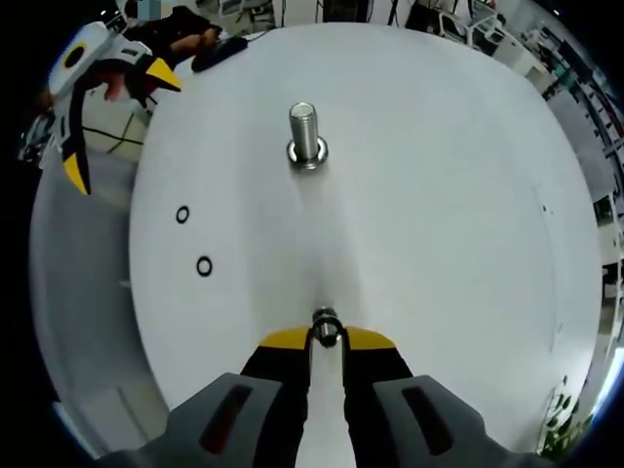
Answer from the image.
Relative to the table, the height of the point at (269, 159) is 0 cm.
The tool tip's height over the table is 3 cm.
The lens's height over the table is 17 cm.
